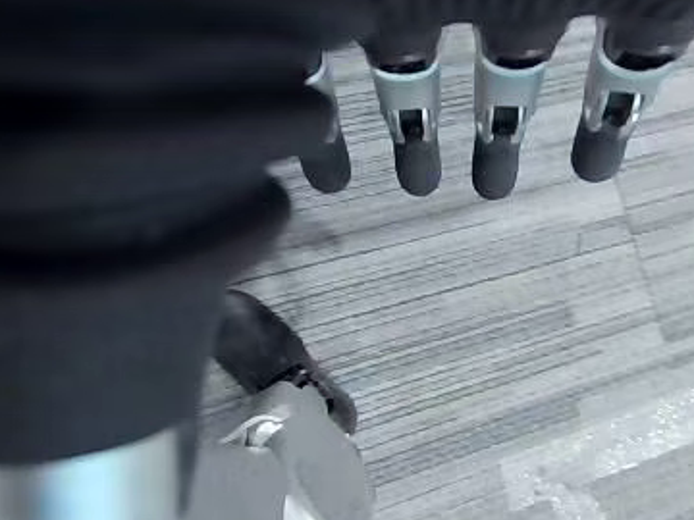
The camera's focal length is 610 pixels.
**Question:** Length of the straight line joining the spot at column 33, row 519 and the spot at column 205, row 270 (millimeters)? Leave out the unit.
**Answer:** 93

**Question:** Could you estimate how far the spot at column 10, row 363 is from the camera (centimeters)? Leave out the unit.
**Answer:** 11.8

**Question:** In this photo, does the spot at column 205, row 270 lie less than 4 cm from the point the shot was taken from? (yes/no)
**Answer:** No.

